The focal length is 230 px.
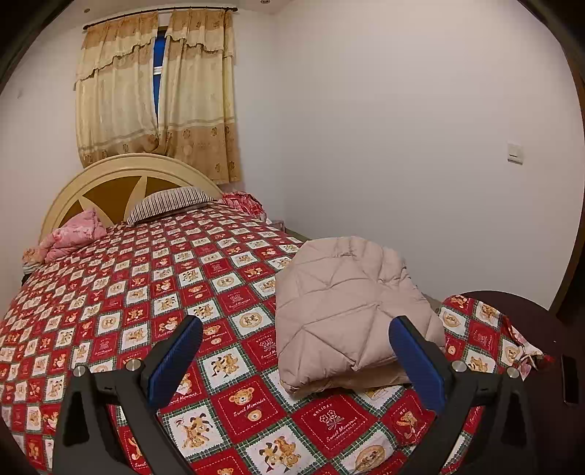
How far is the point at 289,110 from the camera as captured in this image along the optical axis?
157.8cm

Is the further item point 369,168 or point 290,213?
point 290,213

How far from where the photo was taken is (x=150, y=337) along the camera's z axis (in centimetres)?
37.7

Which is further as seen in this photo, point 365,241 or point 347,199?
point 347,199

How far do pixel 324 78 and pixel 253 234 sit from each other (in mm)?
1232

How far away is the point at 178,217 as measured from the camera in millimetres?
1260

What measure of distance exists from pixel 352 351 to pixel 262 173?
191.5cm

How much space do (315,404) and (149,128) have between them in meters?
1.900

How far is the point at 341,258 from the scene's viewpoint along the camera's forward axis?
396mm

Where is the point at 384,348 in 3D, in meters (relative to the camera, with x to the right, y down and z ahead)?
(0.105, 0.114, 0.222)

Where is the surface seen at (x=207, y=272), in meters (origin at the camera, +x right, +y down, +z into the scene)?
(-0.262, 0.071, 0.635)

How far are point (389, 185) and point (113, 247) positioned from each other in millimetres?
1549

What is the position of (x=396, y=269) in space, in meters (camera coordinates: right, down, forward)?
(0.185, 0.037, 0.368)

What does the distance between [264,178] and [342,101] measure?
1.022 metres

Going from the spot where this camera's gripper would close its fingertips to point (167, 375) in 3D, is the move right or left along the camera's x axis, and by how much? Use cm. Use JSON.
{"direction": "left", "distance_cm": 5.0}

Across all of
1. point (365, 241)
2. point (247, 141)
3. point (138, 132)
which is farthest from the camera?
point (247, 141)

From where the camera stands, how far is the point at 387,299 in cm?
29.3

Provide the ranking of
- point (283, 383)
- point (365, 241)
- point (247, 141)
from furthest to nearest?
point (247, 141) > point (365, 241) > point (283, 383)

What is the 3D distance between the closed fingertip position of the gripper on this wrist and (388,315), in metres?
0.186

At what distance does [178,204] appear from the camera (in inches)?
51.00

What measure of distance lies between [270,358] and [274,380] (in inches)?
1.97

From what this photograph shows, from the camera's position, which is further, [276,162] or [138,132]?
[276,162]

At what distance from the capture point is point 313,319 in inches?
11.41

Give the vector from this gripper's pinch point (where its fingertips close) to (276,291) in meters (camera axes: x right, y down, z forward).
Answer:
(-0.032, 0.045, 0.288)

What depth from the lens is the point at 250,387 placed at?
29.6 centimetres

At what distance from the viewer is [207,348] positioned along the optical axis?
369 mm

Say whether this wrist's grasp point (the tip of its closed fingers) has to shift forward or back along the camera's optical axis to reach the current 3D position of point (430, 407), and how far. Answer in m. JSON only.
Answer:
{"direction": "back", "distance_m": 0.076}
